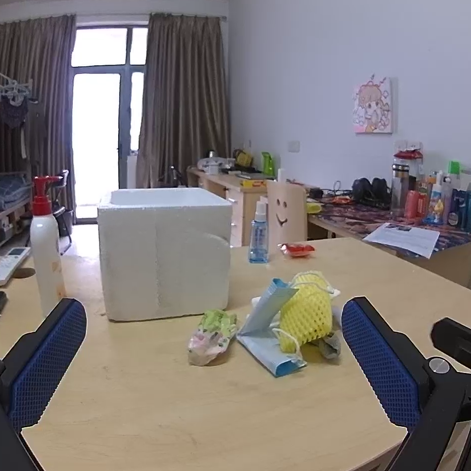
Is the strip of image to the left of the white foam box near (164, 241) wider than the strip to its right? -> no
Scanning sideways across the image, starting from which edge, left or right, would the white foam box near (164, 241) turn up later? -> right
